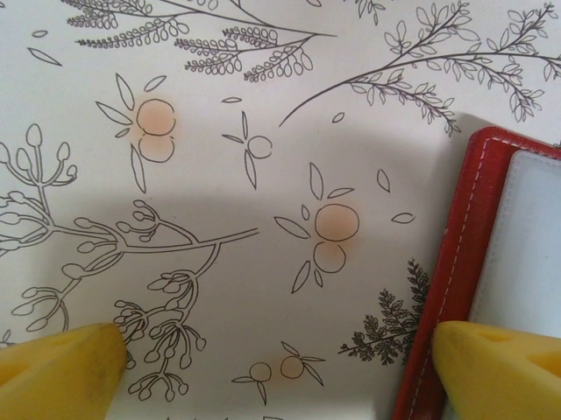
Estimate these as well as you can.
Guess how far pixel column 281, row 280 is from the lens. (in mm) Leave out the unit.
97
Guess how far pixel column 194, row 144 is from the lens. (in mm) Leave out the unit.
94
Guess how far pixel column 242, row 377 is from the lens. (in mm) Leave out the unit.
97
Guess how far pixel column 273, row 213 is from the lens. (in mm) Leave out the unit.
96
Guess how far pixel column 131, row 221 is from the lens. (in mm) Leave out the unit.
94
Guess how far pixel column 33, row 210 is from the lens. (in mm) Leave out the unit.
92
